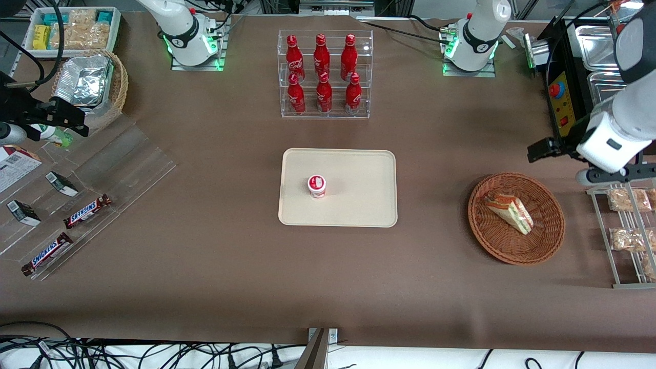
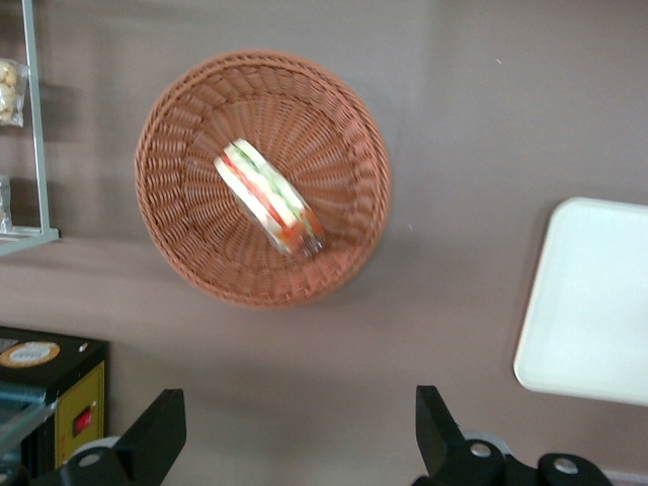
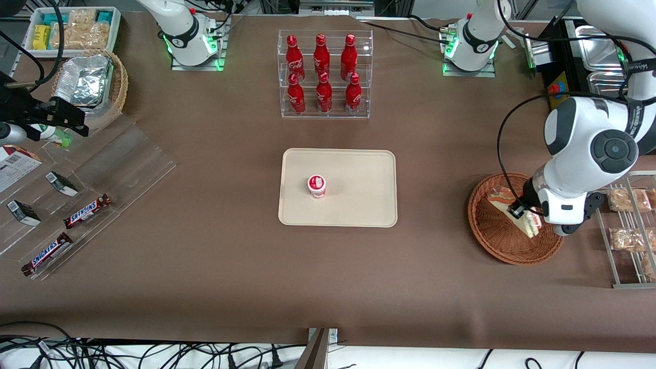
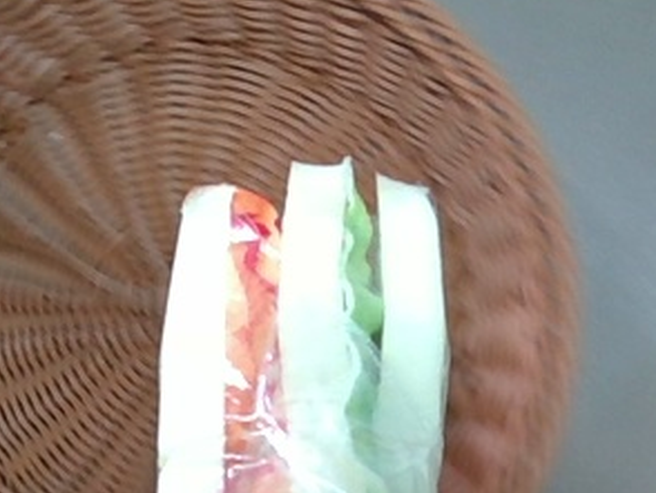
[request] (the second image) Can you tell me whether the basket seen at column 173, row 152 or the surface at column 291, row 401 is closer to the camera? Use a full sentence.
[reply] For the basket seen at column 173, row 152 versus the surface at column 291, row 401, closer to the camera is the basket seen at column 173, row 152.
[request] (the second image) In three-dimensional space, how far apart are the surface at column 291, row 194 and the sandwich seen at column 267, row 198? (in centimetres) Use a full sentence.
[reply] The distance from the surface at column 291, row 194 to the sandwich seen at column 267, row 198 is 2.6 centimeters.
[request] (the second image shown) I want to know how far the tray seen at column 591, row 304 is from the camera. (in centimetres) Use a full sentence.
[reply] As far as I can tell, the tray seen at column 591, row 304 is 52.0 centimeters from the camera.
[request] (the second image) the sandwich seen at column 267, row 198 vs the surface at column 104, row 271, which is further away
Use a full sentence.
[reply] Depth comparison of the sandwich seen at column 267, row 198 and the surface at column 104, row 271: the farther is the surface at column 104, row 271.
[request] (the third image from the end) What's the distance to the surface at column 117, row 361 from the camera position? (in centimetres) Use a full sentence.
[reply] Along the camera's viewing axis, the surface at column 117, row 361 is 56.7 centimeters out.
